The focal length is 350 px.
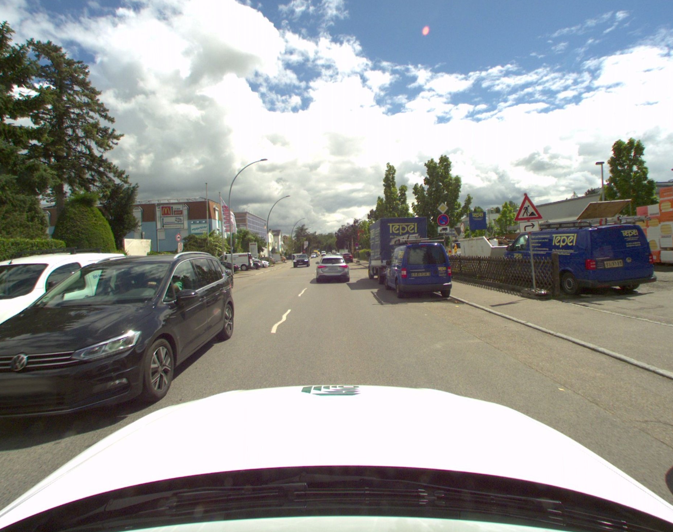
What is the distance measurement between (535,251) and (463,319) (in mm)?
5952

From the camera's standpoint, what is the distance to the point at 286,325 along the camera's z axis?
296 inches

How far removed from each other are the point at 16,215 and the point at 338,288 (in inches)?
1287

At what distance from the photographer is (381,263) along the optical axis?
52.6 feet

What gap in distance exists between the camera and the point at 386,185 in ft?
121

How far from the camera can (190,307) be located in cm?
484

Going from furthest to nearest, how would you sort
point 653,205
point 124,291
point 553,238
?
point 653,205
point 553,238
point 124,291

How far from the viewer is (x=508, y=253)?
13959 millimetres

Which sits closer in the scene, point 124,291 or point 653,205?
point 124,291

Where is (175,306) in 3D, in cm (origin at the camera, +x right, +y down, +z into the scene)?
(-207, 52, 449)

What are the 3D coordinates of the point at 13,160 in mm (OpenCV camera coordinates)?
(-9641, -3106, 10082)

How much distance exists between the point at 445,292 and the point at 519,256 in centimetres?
259

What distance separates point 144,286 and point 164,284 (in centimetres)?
33

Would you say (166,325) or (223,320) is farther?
(223,320)

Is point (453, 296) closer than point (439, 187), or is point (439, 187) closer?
point (453, 296)

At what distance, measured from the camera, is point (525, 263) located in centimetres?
1277

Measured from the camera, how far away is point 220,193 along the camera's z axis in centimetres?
3535

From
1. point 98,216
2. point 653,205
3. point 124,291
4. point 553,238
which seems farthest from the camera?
point 653,205

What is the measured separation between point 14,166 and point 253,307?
9181 mm

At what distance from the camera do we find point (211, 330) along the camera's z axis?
551 cm

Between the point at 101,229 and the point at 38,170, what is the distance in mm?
2825

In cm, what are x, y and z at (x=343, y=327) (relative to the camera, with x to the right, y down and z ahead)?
(12, 124, 731)

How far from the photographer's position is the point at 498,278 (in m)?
13.4
